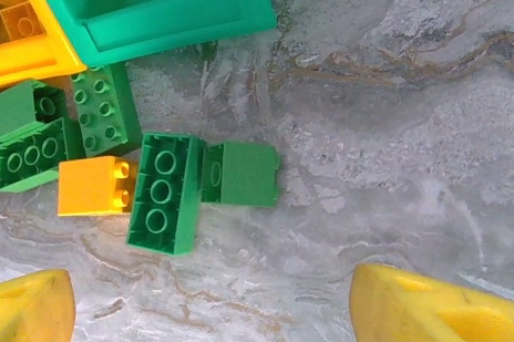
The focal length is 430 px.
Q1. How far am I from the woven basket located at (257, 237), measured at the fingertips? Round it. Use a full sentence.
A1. This photo doesn't show any woven basket.

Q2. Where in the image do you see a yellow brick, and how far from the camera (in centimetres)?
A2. (90, 187), 25 cm

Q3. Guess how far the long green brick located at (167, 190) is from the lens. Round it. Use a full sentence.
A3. The distance between the camera and the long green brick located at (167, 190) comes out to 24 cm.

